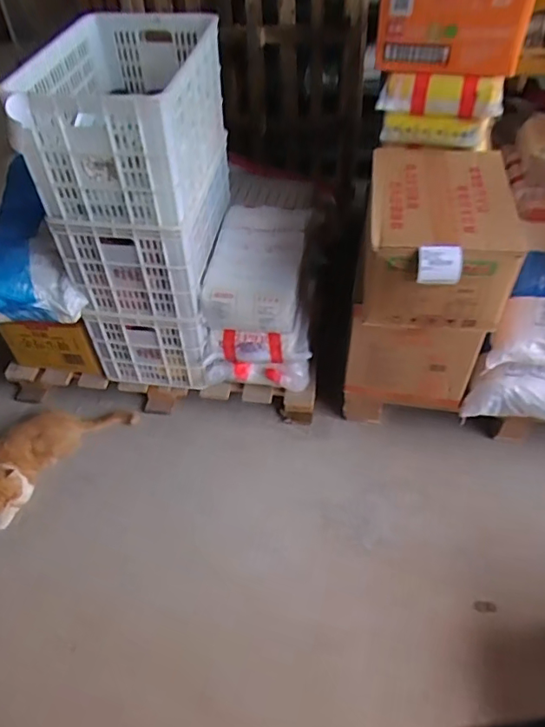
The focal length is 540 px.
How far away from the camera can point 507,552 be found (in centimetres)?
136.9

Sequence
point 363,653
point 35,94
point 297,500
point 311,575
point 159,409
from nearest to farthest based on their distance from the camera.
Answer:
1. point 35,94
2. point 363,653
3. point 311,575
4. point 297,500
5. point 159,409

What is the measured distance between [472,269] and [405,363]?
355mm

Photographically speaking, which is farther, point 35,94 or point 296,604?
point 296,604

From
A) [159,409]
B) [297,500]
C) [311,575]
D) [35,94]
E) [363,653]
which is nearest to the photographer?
[35,94]

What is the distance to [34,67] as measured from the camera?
1152 millimetres

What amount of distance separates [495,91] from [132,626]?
1.601m

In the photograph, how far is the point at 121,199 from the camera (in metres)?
1.195

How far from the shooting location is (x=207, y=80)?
135.3cm

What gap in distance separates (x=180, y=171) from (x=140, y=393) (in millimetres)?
717

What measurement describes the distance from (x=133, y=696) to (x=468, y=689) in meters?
0.728

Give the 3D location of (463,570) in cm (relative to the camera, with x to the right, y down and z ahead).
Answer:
(47.3, 51.2, 133.3)

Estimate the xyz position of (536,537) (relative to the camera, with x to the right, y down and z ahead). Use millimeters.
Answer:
(682, 449, 1396)

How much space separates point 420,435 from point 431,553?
0.327 metres

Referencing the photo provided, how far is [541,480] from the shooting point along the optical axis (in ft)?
4.874

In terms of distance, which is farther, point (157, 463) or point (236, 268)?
point (157, 463)

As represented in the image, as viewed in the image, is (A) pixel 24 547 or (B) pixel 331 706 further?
(A) pixel 24 547

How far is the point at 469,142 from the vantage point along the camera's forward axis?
1387mm

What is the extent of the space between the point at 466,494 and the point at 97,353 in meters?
1.109

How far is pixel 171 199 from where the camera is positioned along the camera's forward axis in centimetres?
117.3

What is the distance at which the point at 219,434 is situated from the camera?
1.614 meters

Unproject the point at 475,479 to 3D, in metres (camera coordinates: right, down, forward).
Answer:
(0.557, 0.318, 1.484)

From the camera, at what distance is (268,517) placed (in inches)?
57.74
